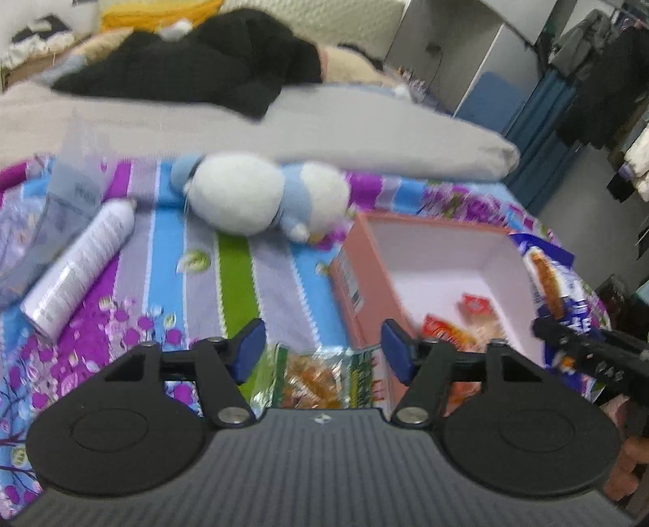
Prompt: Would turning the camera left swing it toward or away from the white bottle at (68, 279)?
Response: toward

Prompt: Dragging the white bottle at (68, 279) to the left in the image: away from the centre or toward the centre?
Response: away from the centre

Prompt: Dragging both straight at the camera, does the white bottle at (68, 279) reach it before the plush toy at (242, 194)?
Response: yes

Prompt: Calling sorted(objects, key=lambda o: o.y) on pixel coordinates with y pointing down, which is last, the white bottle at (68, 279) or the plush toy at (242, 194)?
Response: the white bottle

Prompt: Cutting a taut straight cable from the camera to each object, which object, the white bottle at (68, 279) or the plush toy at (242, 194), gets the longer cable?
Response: the plush toy

